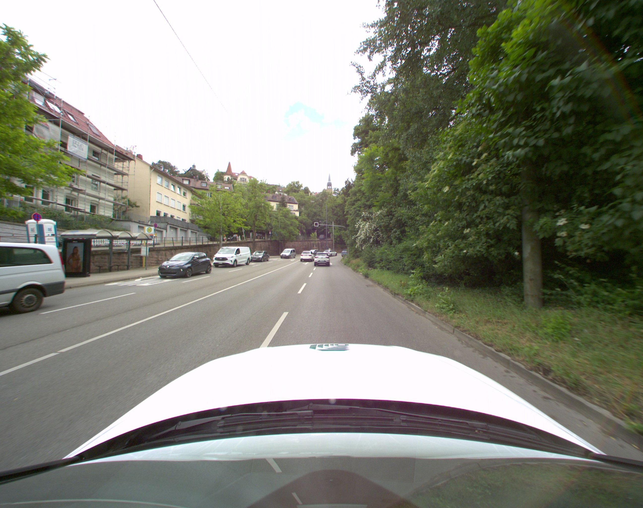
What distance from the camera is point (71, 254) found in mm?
7679

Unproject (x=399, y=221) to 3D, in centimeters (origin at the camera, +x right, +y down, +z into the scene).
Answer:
(404, -170, 1332)

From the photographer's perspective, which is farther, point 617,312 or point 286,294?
point 286,294

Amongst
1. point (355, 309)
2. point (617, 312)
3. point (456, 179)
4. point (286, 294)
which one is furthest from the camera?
point (286, 294)

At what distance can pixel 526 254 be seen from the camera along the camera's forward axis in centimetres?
462

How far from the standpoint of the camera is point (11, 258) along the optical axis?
731 centimetres

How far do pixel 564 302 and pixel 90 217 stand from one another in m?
36.0

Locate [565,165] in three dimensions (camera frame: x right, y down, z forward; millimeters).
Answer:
(3732, -1342, 3744)

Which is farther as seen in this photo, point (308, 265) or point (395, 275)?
point (308, 265)

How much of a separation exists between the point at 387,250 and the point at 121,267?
1950cm

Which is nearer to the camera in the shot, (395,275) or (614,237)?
(614,237)

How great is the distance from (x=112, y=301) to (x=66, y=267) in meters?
1.58

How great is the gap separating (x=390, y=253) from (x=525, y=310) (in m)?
8.97

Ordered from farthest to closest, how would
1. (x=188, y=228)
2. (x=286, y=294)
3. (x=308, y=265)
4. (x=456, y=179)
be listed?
1. (x=188, y=228)
2. (x=308, y=265)
3. (x=286, y=294)
4. (x=456, y=179)

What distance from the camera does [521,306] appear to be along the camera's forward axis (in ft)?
15.2

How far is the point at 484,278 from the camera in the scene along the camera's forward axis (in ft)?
25.1

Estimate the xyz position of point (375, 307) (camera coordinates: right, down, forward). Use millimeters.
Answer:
(1420, 1538, 6860)

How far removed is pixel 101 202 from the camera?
29.1 meters

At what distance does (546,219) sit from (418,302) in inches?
132

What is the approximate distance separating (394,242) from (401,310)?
7304mm

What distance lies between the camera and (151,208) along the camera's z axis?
3783 centimetres

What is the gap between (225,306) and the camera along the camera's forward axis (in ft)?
23.3

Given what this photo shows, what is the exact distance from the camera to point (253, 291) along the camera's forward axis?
9.73m
